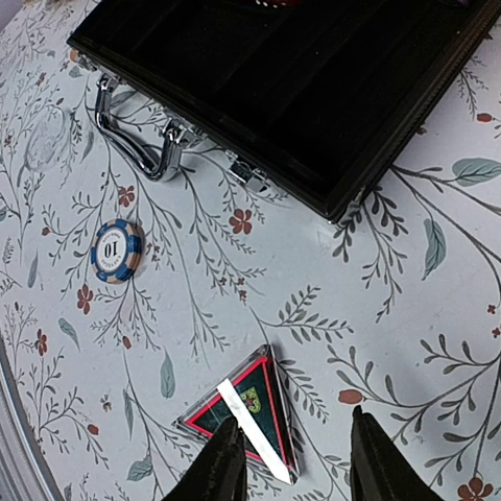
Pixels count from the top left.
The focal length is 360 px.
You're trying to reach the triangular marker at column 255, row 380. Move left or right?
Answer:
left
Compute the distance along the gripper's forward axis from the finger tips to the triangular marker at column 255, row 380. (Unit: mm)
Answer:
54
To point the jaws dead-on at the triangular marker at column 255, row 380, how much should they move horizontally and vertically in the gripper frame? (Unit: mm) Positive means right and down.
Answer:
(-19, 35)
